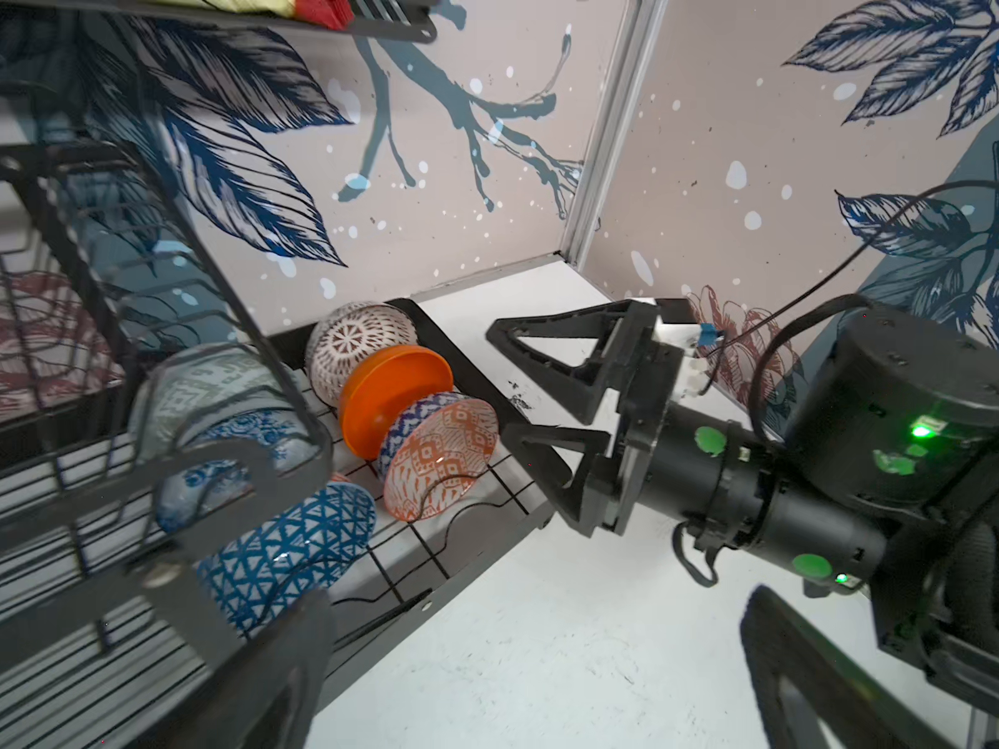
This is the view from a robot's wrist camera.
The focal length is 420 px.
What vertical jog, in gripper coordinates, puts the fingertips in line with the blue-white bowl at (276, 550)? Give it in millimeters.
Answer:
down by 159
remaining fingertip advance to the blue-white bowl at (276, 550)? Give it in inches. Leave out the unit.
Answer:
6.1
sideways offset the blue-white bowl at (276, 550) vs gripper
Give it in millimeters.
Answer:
left by 183
